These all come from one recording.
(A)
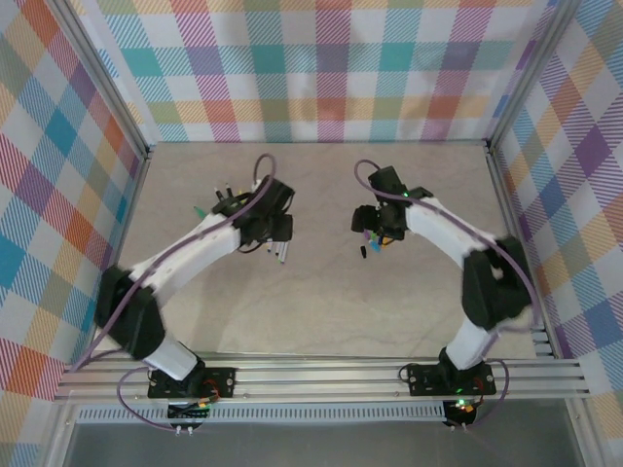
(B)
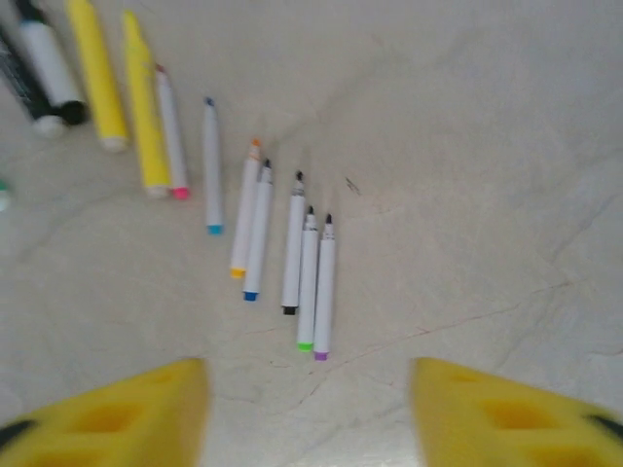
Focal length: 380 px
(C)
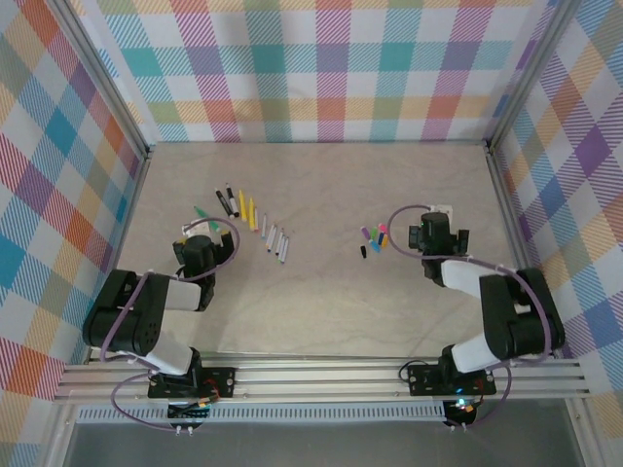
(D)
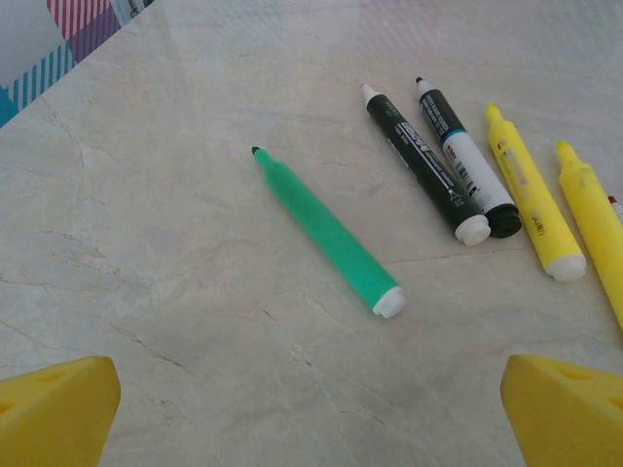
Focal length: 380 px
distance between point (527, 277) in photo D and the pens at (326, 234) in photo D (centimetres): 9.1
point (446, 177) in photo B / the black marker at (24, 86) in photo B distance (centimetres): 26.6
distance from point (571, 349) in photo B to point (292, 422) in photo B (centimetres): 18.1
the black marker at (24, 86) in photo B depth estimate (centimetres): 22.9
